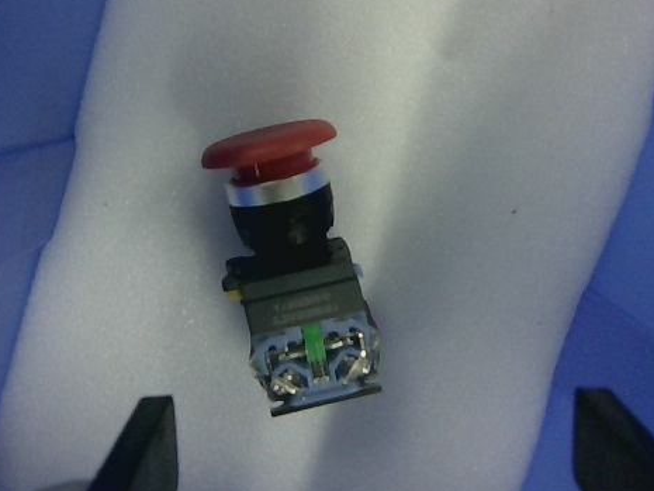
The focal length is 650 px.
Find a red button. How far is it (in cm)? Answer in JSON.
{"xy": [273, 152], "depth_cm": 17.2}
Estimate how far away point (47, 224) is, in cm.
19.7
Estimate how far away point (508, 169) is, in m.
0.212
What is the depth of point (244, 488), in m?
0.220
